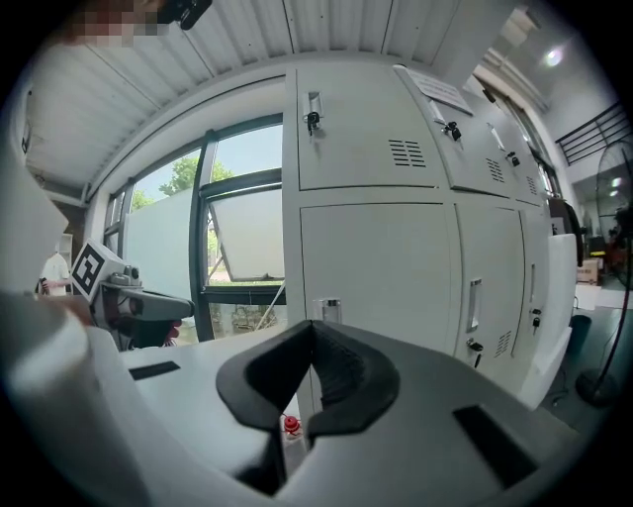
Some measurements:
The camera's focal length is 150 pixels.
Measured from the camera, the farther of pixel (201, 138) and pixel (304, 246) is pixel (201, 138).
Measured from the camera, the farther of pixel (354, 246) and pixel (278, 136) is pixel (278, 136).
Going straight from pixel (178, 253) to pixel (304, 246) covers 58.8 in.
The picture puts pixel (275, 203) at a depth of 42.7 in.
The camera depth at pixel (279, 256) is 43.1 in.
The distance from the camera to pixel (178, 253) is 42.6 in.
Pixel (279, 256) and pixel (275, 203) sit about 16.0 in from each other.
